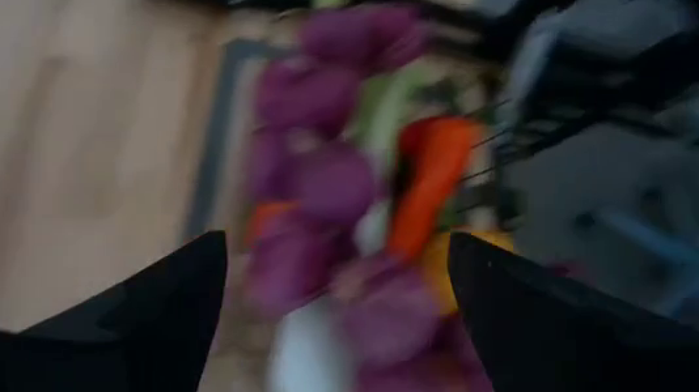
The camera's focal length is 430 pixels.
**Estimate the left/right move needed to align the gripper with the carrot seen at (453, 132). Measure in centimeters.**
right by 10.1 centimeters

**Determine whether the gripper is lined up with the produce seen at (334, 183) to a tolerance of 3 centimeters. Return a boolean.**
true

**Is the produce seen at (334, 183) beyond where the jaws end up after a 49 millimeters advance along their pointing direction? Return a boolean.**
true

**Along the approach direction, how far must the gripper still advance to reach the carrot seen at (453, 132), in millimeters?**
221 millimeters

